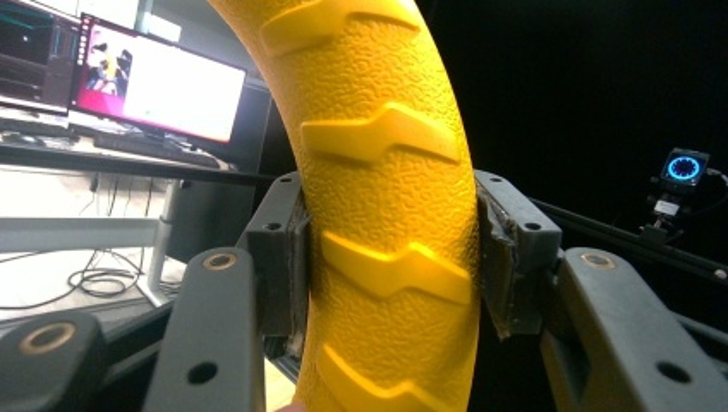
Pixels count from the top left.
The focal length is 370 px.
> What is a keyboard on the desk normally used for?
Typing on a computer
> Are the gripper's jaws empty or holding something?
Holding something
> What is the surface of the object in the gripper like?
It has a pebbly texture with raised, angular tread-like ridges.
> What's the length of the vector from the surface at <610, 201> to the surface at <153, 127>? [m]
1.71
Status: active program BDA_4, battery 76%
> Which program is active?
BDA_4
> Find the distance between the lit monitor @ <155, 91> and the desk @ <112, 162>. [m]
0.77
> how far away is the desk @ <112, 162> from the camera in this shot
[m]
0.94
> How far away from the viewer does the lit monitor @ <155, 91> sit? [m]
1.57
